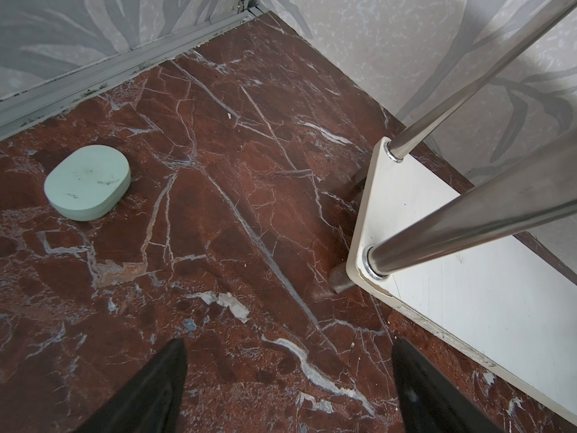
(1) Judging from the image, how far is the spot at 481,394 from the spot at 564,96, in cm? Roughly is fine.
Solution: Around 47 centimetres, point to point.
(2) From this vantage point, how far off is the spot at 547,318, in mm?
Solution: Its depth is about 305 millimetres.
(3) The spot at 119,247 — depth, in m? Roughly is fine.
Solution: It's roughly 0.20 metres from the lens.
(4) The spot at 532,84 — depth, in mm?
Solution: That's 415 millimetres.
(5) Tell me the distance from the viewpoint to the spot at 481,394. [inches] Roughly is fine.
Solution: The spot at 481,394 sits about 11 inches away.
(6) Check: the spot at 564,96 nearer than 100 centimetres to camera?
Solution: yes
